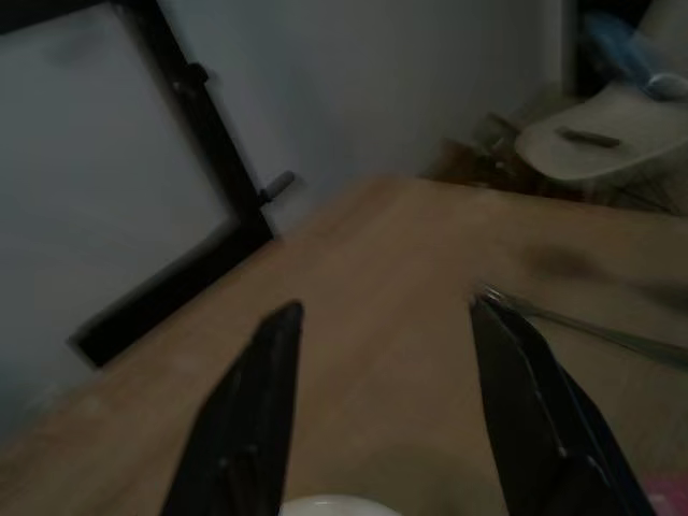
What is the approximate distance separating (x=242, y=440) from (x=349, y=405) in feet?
0.92

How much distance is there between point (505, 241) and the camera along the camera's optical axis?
1.366ft

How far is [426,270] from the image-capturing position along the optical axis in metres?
0.42

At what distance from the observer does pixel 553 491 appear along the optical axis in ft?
0.22

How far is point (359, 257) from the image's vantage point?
1.558 ft

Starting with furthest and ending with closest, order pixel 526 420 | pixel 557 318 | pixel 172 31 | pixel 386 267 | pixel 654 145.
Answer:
pixel 654 145 > pixel 172 31 > pixel 386 267 > pixel 557 318 > pixel 526 420

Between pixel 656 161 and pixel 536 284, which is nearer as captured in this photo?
pixel 536 284

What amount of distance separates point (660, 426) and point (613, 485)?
0.25 metres

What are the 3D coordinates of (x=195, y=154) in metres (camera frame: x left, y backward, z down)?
(0.297, -0.861, -0.203)

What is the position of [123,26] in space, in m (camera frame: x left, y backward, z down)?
(0.371, -0.725, -0.385)

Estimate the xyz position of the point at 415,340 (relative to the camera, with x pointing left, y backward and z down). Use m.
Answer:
(-0.057, -0.362, 0.068)

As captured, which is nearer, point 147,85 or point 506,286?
point 506,286

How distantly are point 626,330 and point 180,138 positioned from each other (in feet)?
2.81

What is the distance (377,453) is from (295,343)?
0.753 feet

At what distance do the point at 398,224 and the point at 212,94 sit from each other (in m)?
0.47

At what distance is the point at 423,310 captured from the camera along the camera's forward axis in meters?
0.39

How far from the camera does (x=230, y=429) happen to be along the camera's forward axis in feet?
0.22

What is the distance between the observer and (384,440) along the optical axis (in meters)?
0.30

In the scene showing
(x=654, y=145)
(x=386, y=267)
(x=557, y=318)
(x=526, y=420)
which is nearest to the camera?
(x=526, y=420)

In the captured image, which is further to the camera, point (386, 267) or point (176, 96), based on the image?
point (176, 96)

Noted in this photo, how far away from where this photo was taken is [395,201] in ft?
1.77

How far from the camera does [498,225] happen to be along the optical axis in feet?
1.44
